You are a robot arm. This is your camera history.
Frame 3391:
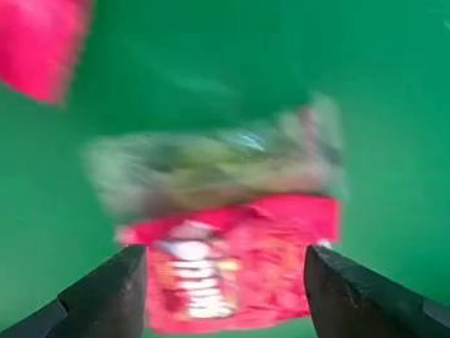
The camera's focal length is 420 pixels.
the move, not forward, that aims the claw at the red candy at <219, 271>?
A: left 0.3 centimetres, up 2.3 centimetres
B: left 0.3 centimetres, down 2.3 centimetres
B
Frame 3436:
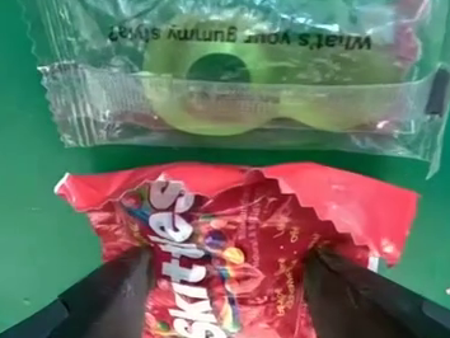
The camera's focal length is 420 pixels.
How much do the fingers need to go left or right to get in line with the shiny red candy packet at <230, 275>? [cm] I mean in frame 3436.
Left 0.3 centimetres
